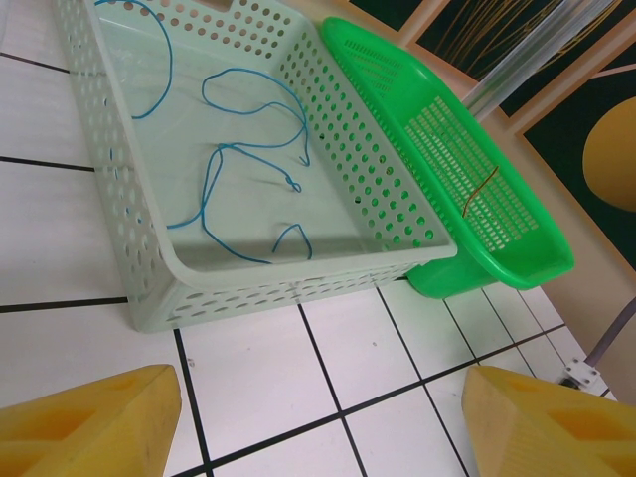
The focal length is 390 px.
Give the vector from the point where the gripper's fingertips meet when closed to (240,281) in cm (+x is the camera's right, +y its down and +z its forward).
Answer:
(-3.6, -1.5, 8.8)

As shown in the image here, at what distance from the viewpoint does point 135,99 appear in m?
0.326

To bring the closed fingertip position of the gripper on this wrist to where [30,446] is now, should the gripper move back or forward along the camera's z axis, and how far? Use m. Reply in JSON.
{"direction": "back", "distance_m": 0.034}

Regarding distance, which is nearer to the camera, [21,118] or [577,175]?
[21,118]

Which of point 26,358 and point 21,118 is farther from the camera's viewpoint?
point 21,118

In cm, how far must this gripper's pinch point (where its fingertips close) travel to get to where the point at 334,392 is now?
19.8

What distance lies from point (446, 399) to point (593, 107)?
56.9 centimetres

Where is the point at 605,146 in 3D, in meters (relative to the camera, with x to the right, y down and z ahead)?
(0.461, -0.150, 0.619)

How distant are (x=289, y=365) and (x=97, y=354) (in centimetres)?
11.9

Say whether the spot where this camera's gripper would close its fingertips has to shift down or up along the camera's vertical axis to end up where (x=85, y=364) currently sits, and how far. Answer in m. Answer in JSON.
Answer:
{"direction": "down", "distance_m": 0.029}

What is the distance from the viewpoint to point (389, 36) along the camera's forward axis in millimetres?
564

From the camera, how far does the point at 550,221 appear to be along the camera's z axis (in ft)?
1.640

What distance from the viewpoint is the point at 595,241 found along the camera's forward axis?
2.046 ft

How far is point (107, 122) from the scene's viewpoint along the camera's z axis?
8.87 inches

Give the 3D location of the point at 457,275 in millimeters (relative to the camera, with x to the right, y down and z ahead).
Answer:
(130, 32, 359)

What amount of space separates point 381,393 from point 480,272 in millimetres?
135

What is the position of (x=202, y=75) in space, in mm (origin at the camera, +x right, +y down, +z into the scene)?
(-117, -171, 402)

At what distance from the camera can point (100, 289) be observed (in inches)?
8.82

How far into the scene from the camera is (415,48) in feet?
1.978

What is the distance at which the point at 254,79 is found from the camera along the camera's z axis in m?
0.458

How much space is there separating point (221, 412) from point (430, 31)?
1.948 ft

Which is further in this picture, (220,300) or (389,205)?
(389,205)

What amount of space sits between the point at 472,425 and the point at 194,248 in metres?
0.225

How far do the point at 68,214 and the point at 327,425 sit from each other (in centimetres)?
21.2

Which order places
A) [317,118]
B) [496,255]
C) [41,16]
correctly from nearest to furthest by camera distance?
[41,16] < [317,118] < [496,255]

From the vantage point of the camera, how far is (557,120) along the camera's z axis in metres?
0.671

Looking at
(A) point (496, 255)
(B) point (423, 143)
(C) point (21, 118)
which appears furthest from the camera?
(B) point (423, 143)
